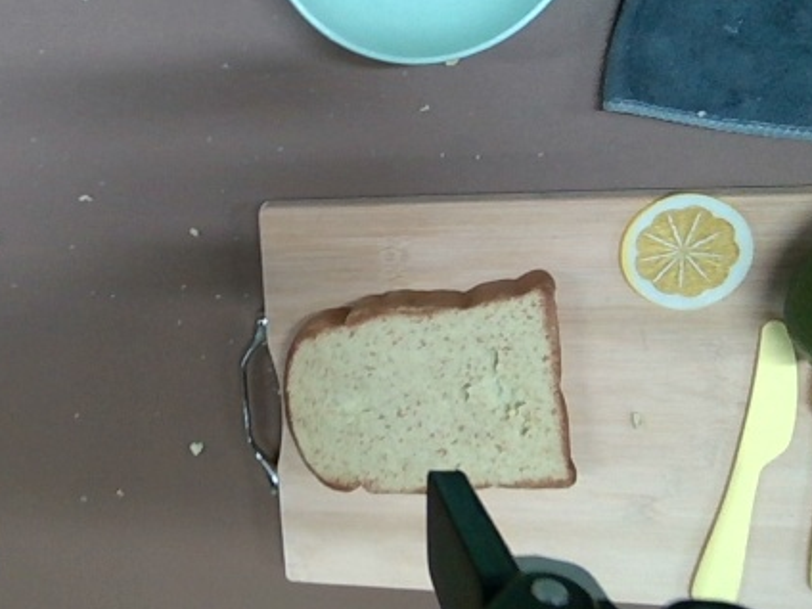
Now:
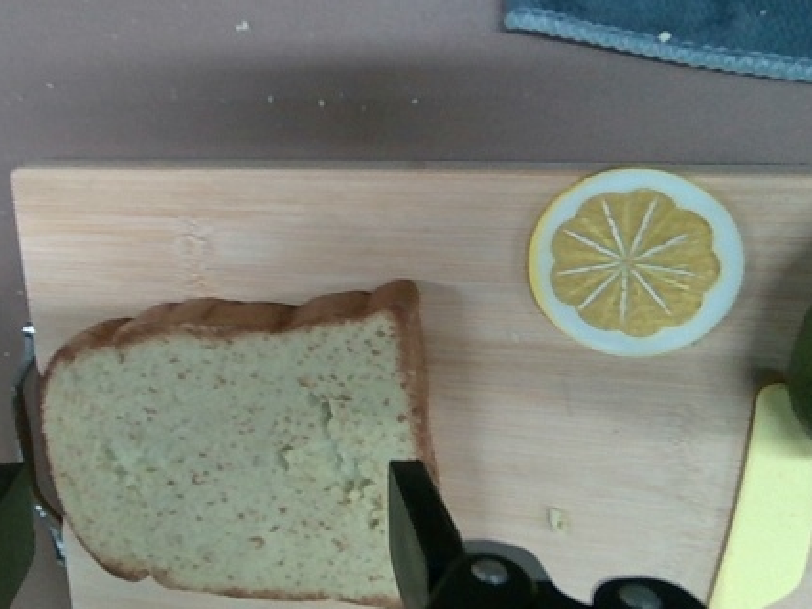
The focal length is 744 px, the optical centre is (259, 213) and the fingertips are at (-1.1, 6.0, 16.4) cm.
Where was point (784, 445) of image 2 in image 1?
[779, 357]
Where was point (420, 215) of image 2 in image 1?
[550, 228]
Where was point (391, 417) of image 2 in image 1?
[538, 358]
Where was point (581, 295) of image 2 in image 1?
[654, 273]
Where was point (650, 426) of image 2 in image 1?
[696, 353]
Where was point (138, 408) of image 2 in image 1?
[361, 367]
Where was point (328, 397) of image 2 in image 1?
[497, 348]
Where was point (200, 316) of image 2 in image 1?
[408, 302]
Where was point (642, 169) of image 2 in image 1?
[691, 194]
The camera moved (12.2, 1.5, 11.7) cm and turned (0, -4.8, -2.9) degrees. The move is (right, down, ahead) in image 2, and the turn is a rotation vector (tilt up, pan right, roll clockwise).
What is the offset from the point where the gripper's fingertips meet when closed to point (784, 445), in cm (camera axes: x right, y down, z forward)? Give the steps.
Match in image 1: (779, 357)
Lens distortion: small
With the camera's turn undone = (779, 357) rotated by (0, 4.8, 2.9) degrees = (869, 396)
Shift in x = 869 - 784 = 85 px
Pixels from centre = 869 - 259 = 610 px
Depth = (focal length × move right - pixels from centre × move ahead) / shift = (744 × 12.2 - 610 × 11.7) / 85 = (9076.8 - 7137) / 85 = 1939.8 / 85 = 22.8 cm
Right of the camera ≈ 16.3 cm
Down from the camera ≈ 7.2 cm
From the fingertips = (right, down, depth) - fingertips = (16.3, 7.2, 22.8) - (-1.1, 6.0, 16.4) = (17.4, 1.2, 6.4) cm
Would the fingertips close on that exact spot? no
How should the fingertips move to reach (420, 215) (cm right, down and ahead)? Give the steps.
Match in image 1: (550, 228)
Lens distortion: small
With the camera's turn undone = (550, 228) rotated by (0, 4.8, 2.9) degrees = (623, 245)
Shift in x = 623 - 420 = 203 px
Pixels from centre = 623 - 259 = 364 px
Depth = (focal length × move right - pixels from centre × move ahead) / shift = (744 × 12.2 - 364 × 11.7) / 203 = (9076.8 - 4258.8) / 203 = 4818 / 203 = 23.7 cm
Right of the camera = (x - centre x) × depth / focal length = (420 - 259) × 23.7 / 744 = 5.1 cm
Down from the camera = (y - centre y) × depth / focal length = (215 - 213) × 23.7 / 744 = 0.1 cm
From the fingertips = (right, down, depth) - fingertips = (5.1, 0.1, 23.7) - (-1.1, 6.0, 16.4) = (6.2, -5.9, 7.3) cm
Would the fingertips close on that exact spot? no
